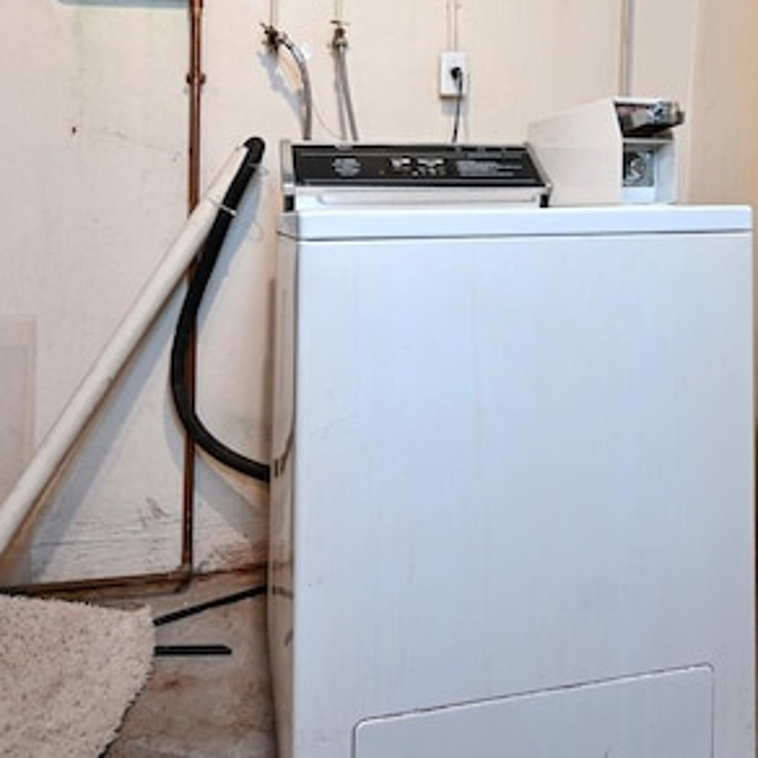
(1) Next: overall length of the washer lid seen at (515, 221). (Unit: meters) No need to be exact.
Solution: roughly 0.59 m
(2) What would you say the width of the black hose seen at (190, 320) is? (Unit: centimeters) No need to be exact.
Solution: roughly 4 cm
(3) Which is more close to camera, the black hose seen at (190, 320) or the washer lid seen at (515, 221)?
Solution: the washer lid
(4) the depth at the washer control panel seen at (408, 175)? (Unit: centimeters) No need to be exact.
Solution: roughly 149 cm
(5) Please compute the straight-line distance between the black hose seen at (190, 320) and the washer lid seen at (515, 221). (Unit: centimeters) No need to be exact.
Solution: roughly 92 cm
